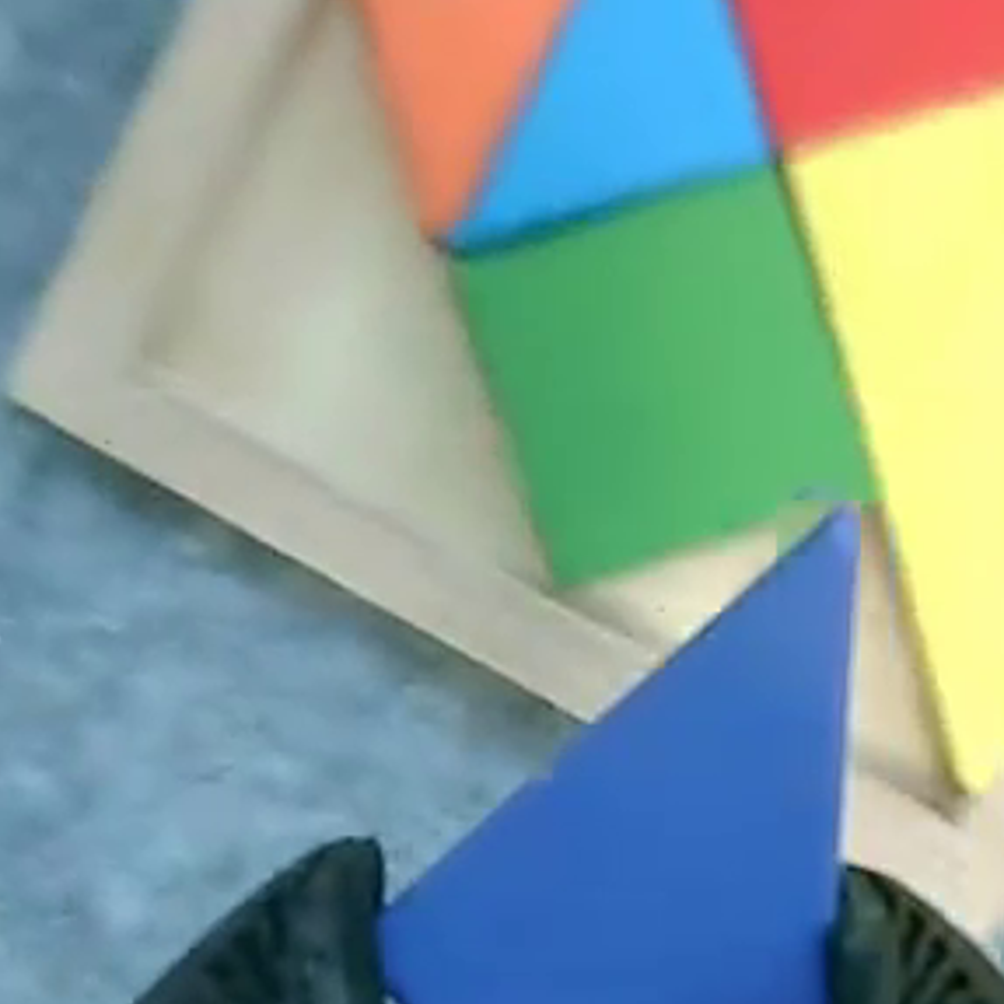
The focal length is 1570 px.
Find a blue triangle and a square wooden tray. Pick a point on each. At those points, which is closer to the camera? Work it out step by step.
Blue triangle: pixel (613, 953), depth ≈ 11.2 cm
Square wooden tray: pixel (246, 334), depth ≈ 17.3 cm
Depths: 11.2 < 17.3
Closer to the camera: blue triangle
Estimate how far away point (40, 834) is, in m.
0.18
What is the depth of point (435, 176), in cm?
16.2
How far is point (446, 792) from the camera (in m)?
0.18
